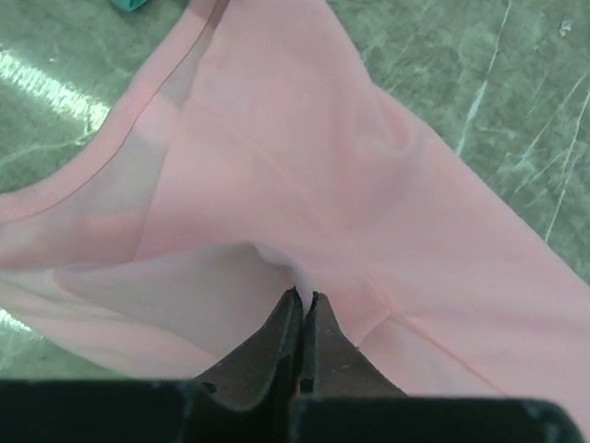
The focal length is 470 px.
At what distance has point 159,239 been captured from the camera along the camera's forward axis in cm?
27.6

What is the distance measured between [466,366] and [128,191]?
27.0cm

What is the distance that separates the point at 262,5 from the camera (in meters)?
0.282

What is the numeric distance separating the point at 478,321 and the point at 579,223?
0.405 feet

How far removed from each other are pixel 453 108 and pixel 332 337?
0.883 feet

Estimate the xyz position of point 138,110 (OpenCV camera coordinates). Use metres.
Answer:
(-0.085, -0.060, 0.268)

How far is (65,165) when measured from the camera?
0.847 feet

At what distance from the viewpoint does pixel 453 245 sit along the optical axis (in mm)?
337

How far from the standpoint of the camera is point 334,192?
30.6 cm

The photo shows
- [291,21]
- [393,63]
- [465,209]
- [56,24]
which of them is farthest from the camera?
[465,209]

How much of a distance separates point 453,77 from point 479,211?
0.320 ft

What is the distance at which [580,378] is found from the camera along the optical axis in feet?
1.275

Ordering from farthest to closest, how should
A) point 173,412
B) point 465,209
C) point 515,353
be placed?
1. point 515,353
2. point 465,209
3. point 173,412

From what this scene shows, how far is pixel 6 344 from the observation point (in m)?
0.256

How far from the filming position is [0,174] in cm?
25.1

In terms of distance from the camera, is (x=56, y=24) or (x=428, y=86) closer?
(x=56, y=24)

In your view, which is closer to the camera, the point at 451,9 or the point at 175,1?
the point at 175,1

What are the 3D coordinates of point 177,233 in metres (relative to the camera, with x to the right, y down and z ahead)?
(-0.067, 0.007, 0.278)

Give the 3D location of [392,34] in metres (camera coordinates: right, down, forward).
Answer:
(0.064, -0.122, 0.310)

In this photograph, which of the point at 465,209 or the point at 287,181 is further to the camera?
the point at 465,209

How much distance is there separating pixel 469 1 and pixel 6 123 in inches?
11.64

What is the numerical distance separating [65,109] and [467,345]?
0.308m

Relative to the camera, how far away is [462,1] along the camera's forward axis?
0.324 metres
